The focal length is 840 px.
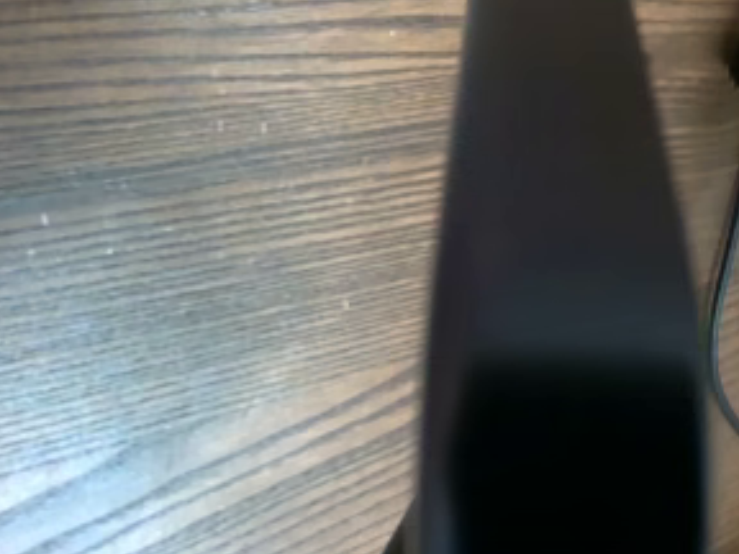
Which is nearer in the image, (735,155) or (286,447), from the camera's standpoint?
(286,447)

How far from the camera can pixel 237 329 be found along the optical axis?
277mm

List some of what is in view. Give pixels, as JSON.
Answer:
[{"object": "phone", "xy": [563, 162]}]

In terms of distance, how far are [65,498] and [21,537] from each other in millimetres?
17

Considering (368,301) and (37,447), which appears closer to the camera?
(37,447)

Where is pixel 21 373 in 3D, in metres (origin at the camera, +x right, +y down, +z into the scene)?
(-0.099, 0.027, 0.254)

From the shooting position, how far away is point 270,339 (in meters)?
0.283

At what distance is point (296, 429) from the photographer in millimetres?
302

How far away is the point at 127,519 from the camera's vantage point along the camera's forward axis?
0.289 meters

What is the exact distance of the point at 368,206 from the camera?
27.7 centimetres

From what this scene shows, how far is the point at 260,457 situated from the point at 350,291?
0.067 m

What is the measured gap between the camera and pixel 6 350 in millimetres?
250

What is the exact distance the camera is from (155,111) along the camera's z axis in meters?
0.239

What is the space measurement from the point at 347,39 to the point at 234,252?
7.4 centimetres

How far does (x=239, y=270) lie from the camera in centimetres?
26.9

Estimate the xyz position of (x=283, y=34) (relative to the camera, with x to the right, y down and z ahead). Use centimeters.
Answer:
(-2.4, -7.0, 24.3)

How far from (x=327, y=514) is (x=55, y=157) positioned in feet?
0.546

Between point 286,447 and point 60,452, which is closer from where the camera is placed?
point 60,452
